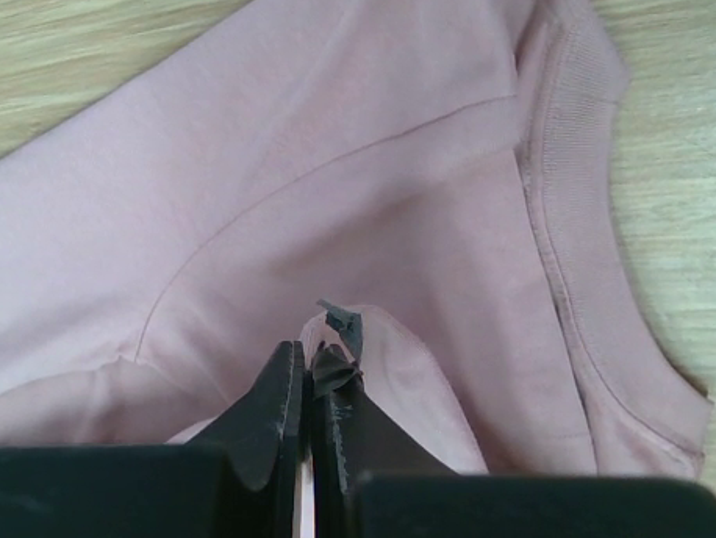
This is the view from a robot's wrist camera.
Ranking the surface at <102, 22> and the surface at <652, 169> by depth, the farther comes out as the surface at <102, 22>.
The picture puts the surface at <282, 210> at a depth of 249 mm.
The surface at <349, 283> lies at roughly 259 mm from the camera.
The camera is separated from the surface at <687, 398> by 239 mm.
The depth of the surface at <568, 279> is 238 mm.
